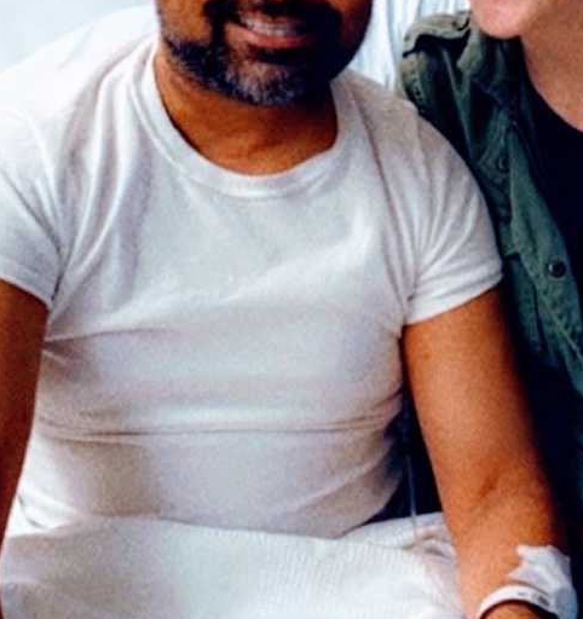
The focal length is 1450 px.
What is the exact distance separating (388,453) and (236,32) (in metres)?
0.39

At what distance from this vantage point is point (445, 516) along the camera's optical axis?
118 cm

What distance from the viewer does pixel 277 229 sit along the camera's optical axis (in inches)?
43.7

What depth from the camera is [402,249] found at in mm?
1140

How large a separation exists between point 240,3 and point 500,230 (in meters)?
0.31

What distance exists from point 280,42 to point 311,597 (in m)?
0.41

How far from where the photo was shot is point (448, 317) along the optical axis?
1.15 meters

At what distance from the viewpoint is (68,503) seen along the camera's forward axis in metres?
1.20

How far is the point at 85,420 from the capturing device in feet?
3.77

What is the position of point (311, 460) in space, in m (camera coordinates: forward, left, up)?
(1.16, -0.02, -0.12)

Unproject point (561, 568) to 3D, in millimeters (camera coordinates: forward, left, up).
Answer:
(1104, -205, -196)

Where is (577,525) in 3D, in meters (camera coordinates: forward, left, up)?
(1.25, -0.25, -0.19)

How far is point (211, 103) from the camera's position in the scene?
1101 mm

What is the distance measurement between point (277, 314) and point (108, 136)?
187 millimetres

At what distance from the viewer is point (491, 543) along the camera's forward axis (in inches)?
44.1

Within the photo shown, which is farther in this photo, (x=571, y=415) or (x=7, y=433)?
(x=571, y=415)

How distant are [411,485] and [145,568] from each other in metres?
0.27

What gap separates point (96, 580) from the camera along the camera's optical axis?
3.59 feet

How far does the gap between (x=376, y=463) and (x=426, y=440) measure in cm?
6
